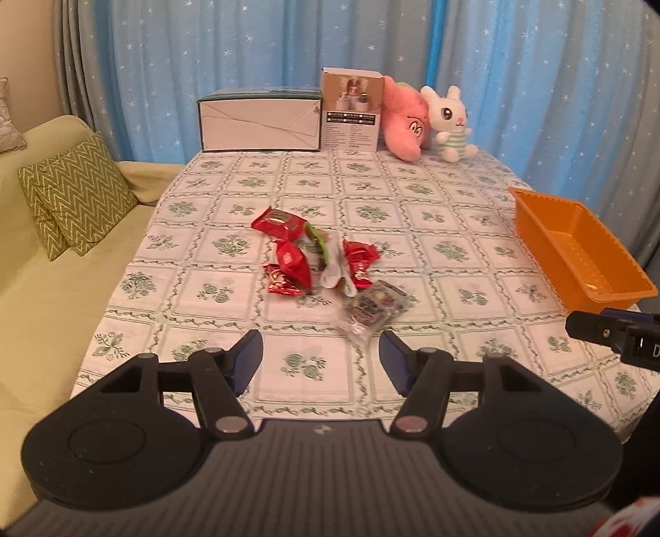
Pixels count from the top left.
> If the two were slid sideways, each keeping its distance from the camera, until they overlapped in the picture, which of the pink plush at x=404, y=120 or the dark red snack packet at x=280, y=224 would be on top?
the dark red snack packet
> On a crowded shelf, which would be easier to squeeze into a gap, the dark red snack packet at x=280, y=224 or the pink plush at x=404, y=120?
the dark red snack packet
> If a strip of tape covers one side edge of the picture far enough to hide the pink plush at x=404, y=120 but not the dark red snack packet at x=280, y=224, which edge is it on: right or left?
right
> For someone standing across from the camera and looking straight back at it, is the white rabbit plush at x=448, y=114 to the left or right of the dark red snack packet at x=280, y=224?
left
> If the robot must push one through a tight opening, which is the riskier choice, the dark red snack packet at x=280, y=224 or the pink plush at x=404, y=120?
the pink plush
> With equal real widths, which would appear wider in the image: the dark red snack packet at x=280, y=224 or the pink plush at x=404, y=120?
the dark red snack packet
